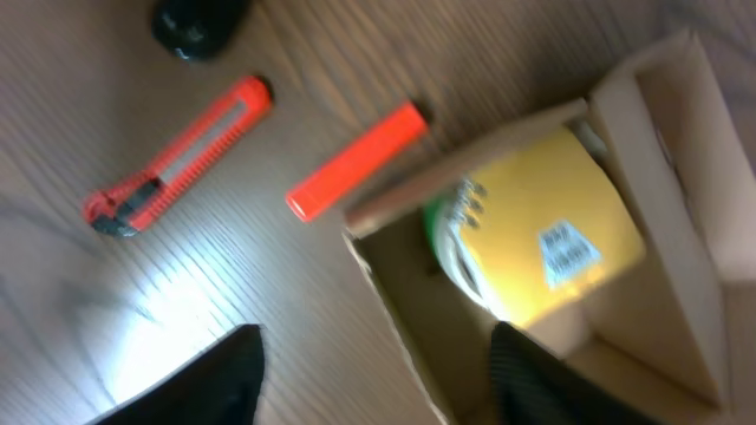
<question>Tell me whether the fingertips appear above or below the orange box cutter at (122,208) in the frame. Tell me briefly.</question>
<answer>The fingertips appear below the orange box cutter at (122,208) in the frame.</answer>
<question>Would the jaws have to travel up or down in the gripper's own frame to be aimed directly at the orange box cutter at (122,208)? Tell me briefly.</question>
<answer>Move the gripper down.</answer>
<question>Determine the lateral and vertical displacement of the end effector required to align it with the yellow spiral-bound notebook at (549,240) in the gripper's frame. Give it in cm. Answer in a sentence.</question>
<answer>The gripper should go 8.6 cm to the right and 2.0 cm down.</answer>
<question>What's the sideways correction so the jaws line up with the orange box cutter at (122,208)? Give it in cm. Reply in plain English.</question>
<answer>16.9 cm to the left to line up with the orange box cutter at (122,208).</answer>
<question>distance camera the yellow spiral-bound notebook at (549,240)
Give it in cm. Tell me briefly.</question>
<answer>18.8 cm from the camera.</answer>
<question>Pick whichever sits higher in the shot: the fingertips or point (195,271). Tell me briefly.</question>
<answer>In the shot, point (195,271) appears higher than the fingertips.</answer>
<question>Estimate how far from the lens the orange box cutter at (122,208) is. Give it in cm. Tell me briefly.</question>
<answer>The depth is 25.3 cm.</answer>
